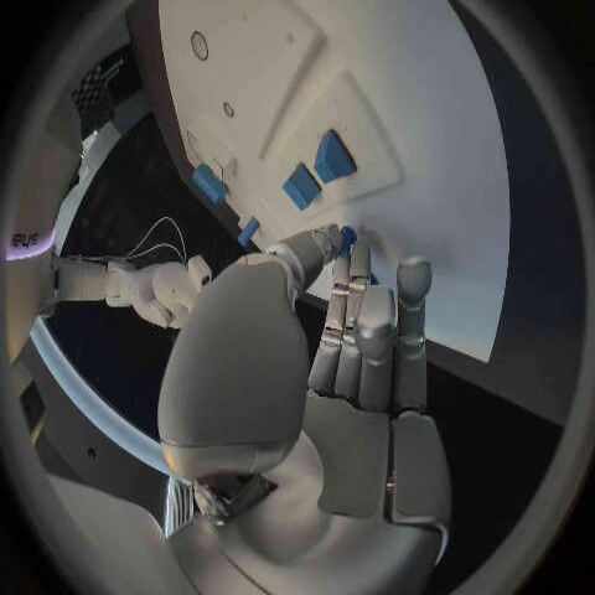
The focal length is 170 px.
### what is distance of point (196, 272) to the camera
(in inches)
11 inches

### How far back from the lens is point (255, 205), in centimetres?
22 centimetres

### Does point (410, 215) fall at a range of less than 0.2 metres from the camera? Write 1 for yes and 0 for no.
1

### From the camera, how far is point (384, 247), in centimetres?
12 centimetres

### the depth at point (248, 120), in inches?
4 inches

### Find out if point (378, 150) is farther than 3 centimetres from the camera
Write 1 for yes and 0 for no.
1

